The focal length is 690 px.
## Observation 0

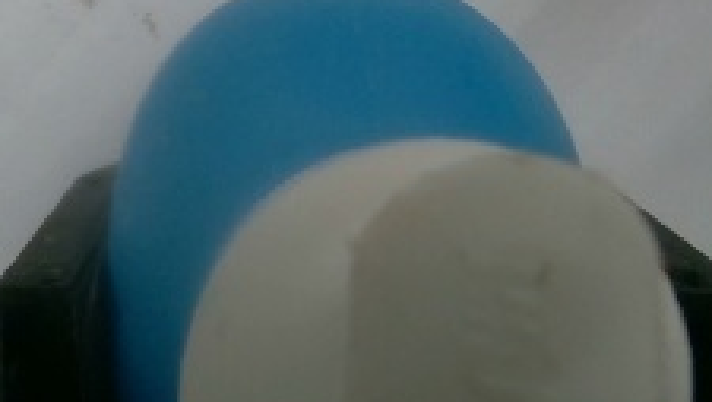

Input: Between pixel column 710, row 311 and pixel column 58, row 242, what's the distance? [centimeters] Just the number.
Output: 7.4
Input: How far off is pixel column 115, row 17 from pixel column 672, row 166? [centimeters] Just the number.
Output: 19.6
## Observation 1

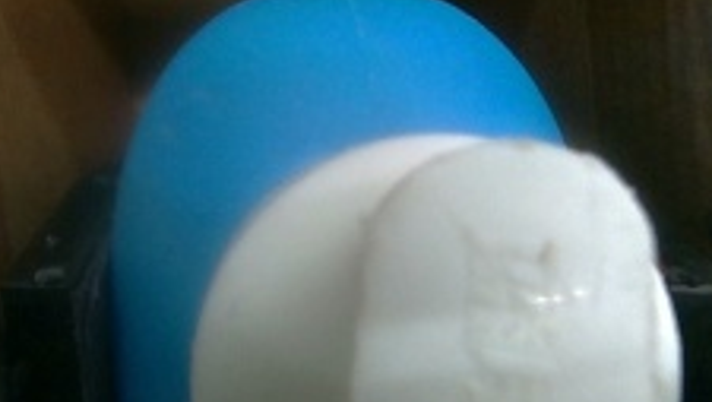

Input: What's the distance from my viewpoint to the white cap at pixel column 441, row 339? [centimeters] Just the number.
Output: 5.8
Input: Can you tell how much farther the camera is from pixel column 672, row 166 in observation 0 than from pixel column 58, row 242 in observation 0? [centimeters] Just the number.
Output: 17.3
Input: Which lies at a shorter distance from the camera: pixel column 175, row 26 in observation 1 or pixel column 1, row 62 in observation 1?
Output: pixel column 1, row 62 in observation 1
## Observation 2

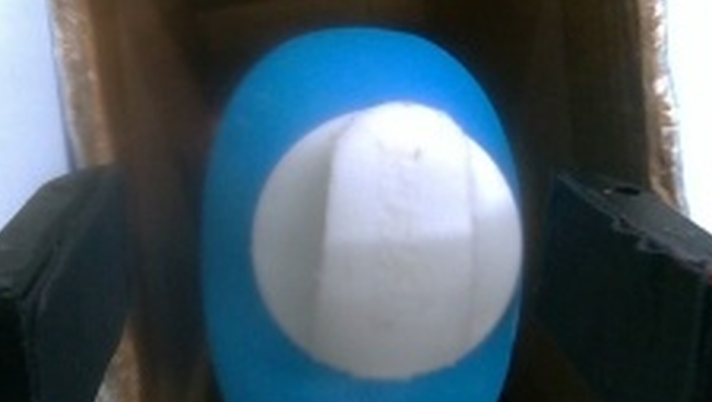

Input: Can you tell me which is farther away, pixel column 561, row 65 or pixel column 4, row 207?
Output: pixel column 4, row 207
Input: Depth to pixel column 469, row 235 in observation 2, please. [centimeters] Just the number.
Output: 7.8
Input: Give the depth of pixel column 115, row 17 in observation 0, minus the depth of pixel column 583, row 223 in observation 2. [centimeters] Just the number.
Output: 12.4
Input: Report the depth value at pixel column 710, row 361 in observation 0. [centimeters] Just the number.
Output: 8.1
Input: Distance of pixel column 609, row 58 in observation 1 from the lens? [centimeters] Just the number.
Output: 9.8
